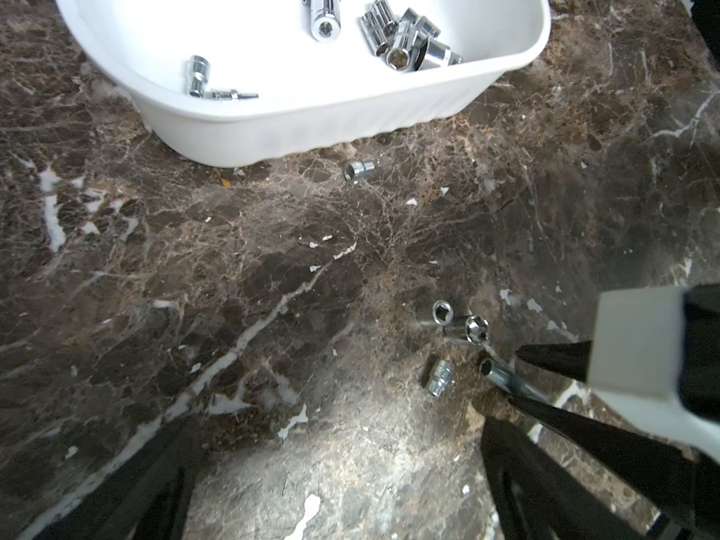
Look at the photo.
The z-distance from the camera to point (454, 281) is 20.2 cm.
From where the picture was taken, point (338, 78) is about 19.7 cm away.
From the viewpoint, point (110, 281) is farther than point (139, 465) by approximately 7.0 cm.
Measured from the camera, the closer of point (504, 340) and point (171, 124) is point (171, 124).
